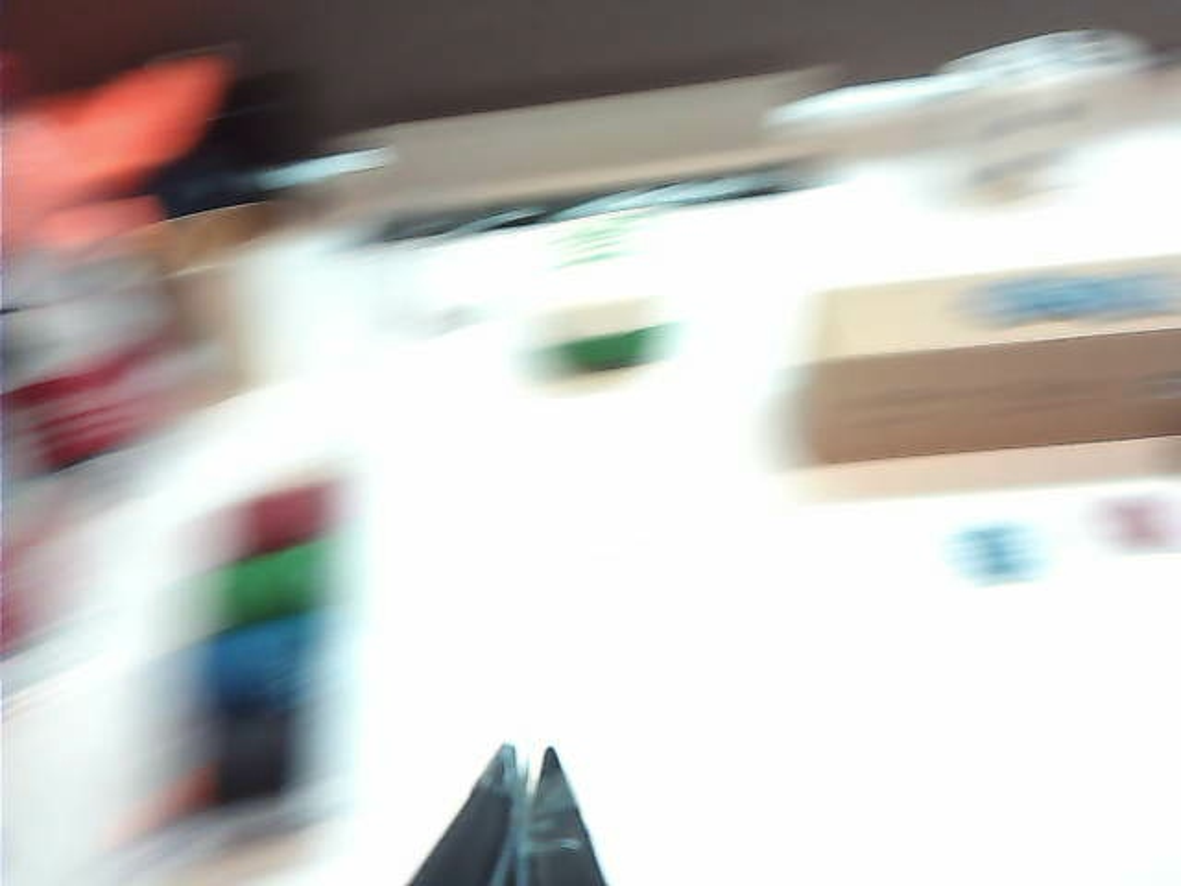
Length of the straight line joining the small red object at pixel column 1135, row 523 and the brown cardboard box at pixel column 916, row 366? 125 mm
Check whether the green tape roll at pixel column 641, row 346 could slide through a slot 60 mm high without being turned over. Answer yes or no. yes
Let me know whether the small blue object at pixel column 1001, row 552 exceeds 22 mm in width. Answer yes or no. yes
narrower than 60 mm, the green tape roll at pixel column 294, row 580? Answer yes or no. yes
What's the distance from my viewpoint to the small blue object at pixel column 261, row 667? 331 mm
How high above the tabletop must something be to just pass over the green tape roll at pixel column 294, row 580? 44 mm
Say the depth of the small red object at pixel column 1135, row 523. 393 mm
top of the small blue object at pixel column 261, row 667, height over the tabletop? 44 mm
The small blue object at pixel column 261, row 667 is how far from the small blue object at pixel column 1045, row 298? 396 mm
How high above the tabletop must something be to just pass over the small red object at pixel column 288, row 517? 40 mm
